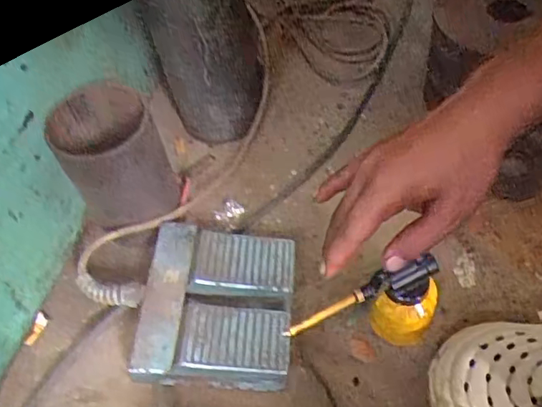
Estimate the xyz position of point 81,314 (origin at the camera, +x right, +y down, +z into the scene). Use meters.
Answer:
(-0.214, 0.126, 0.643)

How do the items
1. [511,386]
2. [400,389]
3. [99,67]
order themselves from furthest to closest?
[99,67], [400,389], [511,386]

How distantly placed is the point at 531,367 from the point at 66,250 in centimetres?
52.0

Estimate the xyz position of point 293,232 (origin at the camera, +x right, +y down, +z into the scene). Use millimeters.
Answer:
(28, 36, 686)

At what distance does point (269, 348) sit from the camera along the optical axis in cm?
55.1

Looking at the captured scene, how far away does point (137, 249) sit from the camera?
2.233 feet

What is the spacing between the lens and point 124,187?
606mm

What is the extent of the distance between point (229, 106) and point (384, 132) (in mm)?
224

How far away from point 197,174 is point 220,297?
0.709 ft

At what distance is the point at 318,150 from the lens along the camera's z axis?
2.553 feet

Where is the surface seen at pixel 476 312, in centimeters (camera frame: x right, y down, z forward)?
(21.9, 11.6, 58.1)

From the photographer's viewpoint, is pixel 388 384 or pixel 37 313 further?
pixel 37 313

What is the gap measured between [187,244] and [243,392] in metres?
0.17

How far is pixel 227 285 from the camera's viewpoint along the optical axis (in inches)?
23.51

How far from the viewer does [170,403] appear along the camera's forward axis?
55.2cm

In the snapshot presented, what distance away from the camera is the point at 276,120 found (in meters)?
0.75

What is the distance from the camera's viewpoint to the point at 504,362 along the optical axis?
49.6 cm

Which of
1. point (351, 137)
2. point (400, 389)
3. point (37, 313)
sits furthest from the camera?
point (351, 137)

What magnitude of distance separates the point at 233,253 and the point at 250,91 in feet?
0.72

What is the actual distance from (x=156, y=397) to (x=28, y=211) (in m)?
0.23

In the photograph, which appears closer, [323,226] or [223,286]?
[223,286]

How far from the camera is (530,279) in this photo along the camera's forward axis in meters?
0.59
